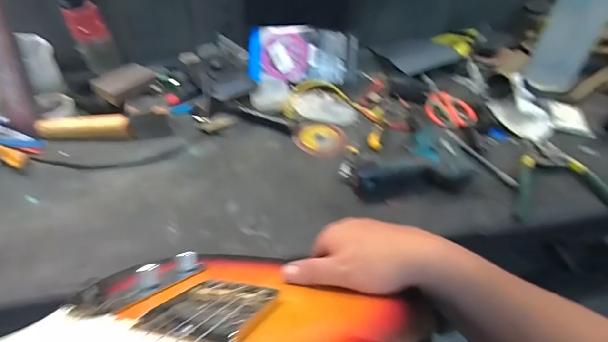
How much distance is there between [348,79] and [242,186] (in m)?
0.35

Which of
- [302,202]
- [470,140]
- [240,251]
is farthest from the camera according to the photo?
[470,140]

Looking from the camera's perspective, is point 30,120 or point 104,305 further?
point 30,120

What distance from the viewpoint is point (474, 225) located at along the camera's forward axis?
547 millimetres

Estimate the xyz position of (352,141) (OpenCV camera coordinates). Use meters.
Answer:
(0.087, -0.053, 0.634)

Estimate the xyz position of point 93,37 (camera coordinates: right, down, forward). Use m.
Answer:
(-0.442, -0.281, 0.742)

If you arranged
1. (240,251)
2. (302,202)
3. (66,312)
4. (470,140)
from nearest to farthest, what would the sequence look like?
1. (66,312)
2. (240,251)
3. (302,202)
4. (470,140)

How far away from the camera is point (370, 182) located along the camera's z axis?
0.54 meters

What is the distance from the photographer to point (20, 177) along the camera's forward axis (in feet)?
1.97

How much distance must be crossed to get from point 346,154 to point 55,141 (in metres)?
0.54

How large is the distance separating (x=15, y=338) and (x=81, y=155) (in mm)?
469

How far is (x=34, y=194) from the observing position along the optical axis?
576 mm

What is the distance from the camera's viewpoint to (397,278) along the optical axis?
32.0 cm

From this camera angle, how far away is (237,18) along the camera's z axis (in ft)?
2.63

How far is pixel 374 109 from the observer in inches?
27.59

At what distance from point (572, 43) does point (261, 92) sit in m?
0.65

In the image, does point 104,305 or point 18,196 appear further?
point 18,196

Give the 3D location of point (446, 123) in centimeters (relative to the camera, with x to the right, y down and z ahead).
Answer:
(27.6, -9.2, 68.2)

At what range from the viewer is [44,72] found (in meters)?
0.72

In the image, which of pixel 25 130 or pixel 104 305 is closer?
pixel 104 305

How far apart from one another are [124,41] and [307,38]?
0.41 metres

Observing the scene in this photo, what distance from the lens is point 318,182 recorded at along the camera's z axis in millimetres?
581

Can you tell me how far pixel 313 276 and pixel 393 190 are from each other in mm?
257
